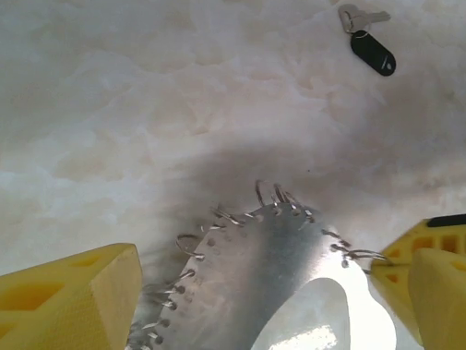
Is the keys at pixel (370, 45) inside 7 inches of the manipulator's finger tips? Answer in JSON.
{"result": false}
